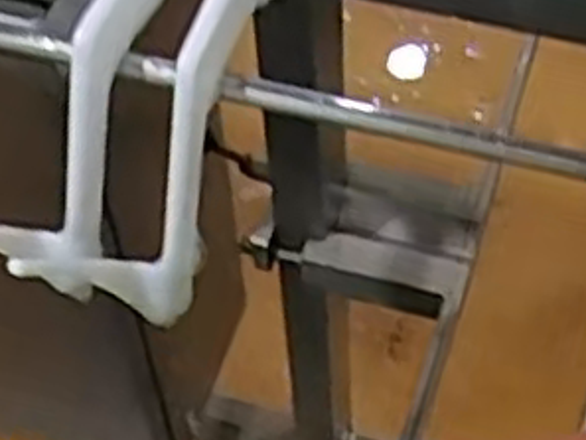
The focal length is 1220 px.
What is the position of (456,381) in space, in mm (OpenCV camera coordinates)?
(230, 227, 1702)

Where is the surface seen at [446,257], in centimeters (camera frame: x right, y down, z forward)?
(11.6, 2.8, 91.5)

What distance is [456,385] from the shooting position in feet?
5.588

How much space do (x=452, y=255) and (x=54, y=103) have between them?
1.056 ft

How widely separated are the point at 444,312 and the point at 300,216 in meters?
0.130

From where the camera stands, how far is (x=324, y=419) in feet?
4.163

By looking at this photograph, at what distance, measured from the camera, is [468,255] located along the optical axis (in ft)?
3.039

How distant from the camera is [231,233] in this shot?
0.959 meters

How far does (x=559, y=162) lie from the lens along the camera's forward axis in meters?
0.480

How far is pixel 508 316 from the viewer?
1710 millimetres

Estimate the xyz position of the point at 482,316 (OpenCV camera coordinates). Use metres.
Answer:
(0.266, 0.136, 1.699)

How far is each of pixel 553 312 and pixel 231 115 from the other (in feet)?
3.161

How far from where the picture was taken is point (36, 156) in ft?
2.754

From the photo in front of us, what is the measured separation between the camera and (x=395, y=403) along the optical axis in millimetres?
1671

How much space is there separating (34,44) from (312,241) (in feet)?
0.897

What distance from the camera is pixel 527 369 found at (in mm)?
1739

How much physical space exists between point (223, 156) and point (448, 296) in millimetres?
194
